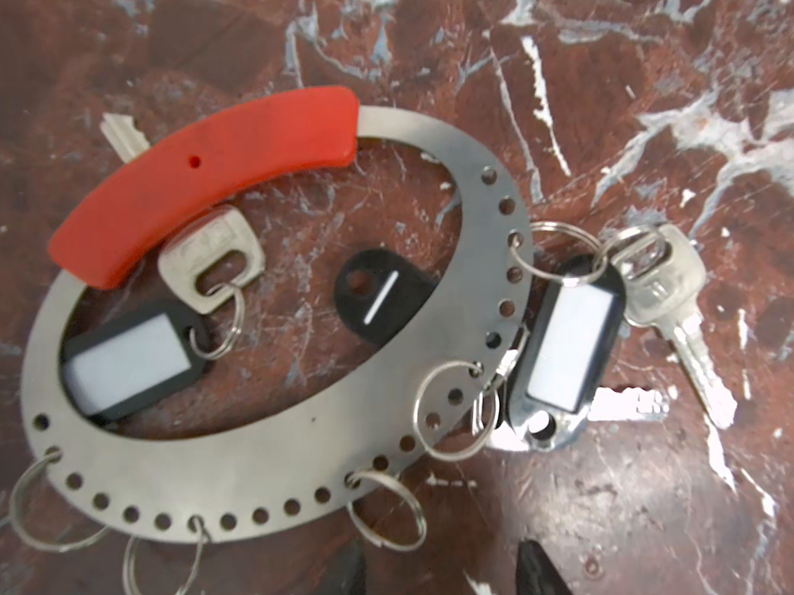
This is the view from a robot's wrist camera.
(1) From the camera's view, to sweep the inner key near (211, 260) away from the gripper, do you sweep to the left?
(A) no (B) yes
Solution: B
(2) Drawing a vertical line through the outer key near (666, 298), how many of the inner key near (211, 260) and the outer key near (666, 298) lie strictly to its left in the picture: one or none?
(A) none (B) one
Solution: B
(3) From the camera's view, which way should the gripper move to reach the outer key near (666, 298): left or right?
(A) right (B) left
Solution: A
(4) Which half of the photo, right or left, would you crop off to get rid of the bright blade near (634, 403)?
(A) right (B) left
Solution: A
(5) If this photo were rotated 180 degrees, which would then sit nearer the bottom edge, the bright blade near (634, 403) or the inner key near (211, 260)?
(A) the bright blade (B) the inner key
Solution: B
